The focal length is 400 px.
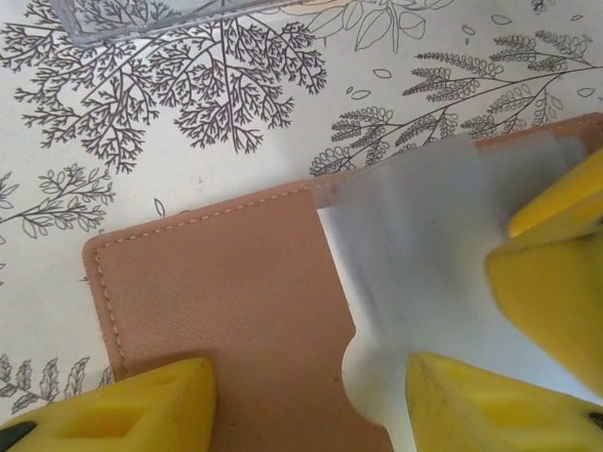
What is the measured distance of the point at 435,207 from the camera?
0.114 m

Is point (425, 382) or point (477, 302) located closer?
point (425, 382)

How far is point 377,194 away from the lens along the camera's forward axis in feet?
0.369

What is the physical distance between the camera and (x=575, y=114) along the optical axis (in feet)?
0.423

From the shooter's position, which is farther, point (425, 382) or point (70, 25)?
point (70, 25)

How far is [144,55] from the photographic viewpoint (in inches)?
4.31

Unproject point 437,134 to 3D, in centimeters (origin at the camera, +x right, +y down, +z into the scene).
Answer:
(4.1, -2.7, 12.0)

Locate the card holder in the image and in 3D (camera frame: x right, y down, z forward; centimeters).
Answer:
(227, 321), at (-1.9, 2.4, 10.1)

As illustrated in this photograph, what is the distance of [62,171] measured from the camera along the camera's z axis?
0.101 meters

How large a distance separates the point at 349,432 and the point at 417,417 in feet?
0.075

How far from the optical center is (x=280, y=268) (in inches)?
4.15

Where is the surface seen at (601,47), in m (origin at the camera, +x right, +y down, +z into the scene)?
(0.102, -0.061, 0.135)

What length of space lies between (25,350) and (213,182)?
60 mm

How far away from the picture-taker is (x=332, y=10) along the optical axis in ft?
0.398

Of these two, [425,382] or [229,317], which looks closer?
[425,382]

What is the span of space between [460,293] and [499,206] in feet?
0.096

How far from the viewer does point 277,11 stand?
11.8cm

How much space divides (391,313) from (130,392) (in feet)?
0.216
